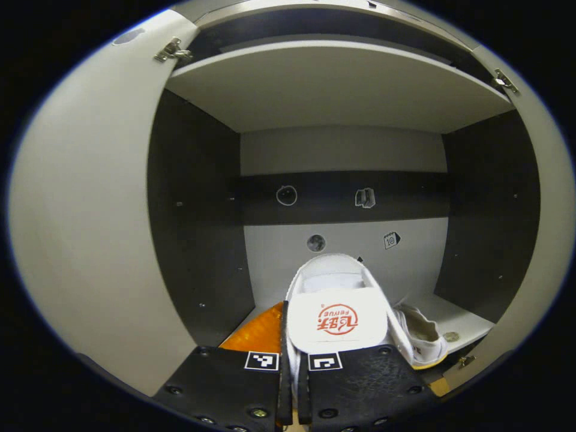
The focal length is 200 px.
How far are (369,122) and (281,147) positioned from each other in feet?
0.62

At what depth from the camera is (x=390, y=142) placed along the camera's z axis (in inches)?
13.12

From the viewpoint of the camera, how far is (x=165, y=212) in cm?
16.3

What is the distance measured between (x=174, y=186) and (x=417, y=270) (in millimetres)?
501

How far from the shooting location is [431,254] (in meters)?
0.35

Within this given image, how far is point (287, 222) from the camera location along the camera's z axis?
0.39m

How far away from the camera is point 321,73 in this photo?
160 millimetres

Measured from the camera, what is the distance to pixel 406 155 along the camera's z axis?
0.33m

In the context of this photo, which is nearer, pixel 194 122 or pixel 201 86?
pixel 201 86

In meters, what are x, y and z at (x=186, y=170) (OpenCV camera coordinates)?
(-0.123, -0.062, 0.202)

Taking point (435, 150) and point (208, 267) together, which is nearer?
point (208, 267)

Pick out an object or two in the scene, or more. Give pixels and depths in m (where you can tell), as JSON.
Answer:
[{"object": "white shoe", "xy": [336, 312], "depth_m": 0.090}, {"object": "cabinet shelf", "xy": [458, 321]}]

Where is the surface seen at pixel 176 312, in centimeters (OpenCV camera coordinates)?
(-11.5, 11.0, 14.7)

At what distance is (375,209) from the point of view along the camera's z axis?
0.36 m

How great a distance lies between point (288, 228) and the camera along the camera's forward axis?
38.7 cm

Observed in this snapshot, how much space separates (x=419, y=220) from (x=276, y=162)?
336mm

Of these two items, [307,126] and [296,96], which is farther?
[307,126]
